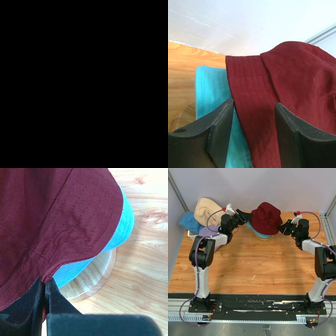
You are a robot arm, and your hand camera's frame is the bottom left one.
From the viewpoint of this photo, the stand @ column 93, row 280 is 10.2 in away.
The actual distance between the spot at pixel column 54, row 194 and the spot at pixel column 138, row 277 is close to 6.7 in.
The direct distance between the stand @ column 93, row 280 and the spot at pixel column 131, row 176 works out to 7.3 in.
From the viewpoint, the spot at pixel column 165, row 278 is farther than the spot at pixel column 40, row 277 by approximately 4.2 in.
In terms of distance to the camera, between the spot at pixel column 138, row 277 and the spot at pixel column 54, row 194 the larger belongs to the spot at pixel column 138, row 277.
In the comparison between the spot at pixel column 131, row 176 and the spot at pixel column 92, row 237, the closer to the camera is the spot at pixel column 92, row 237.
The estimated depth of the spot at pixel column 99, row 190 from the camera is 6.0 in.
